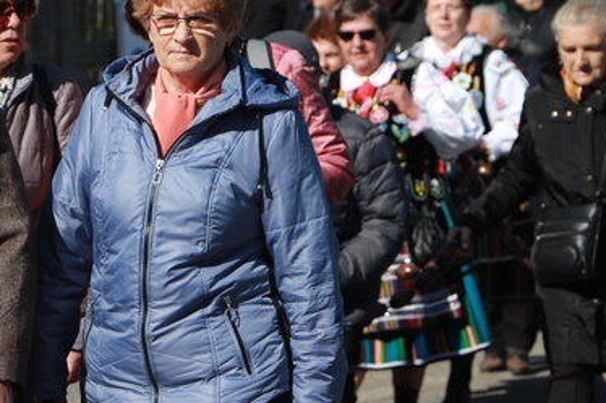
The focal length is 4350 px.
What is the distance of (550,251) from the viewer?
1481cm

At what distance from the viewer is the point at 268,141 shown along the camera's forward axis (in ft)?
32.6

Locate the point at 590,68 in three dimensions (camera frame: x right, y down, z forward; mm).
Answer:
(982, -454, 14877)

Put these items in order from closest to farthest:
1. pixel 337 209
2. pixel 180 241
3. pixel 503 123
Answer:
pixel 180 241
pixel 337 209
pixel 503 123

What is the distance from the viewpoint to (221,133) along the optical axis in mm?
9938

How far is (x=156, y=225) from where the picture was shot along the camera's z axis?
32.1 feet

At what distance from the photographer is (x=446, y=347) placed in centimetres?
1809

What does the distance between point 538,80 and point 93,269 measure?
18.2 ft

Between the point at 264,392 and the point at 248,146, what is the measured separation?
577 mm

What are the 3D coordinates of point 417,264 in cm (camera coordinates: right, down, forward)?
(45, 25, 1722)

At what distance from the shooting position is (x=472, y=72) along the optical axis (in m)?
20.0

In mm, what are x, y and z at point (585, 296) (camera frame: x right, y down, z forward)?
(967, 327, 14899)

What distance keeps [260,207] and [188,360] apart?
41cm

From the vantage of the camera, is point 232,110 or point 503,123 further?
point 503,123

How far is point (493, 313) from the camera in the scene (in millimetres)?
23198

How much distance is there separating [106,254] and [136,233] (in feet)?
0.69

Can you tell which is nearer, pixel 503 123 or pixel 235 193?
pixel 235 193

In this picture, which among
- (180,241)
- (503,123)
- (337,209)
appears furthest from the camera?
(503,123)

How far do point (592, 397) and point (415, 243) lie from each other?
2.52 m

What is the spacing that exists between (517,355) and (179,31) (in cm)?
1285

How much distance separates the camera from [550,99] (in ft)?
49.9

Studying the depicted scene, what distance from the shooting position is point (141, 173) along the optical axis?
990 centimetres
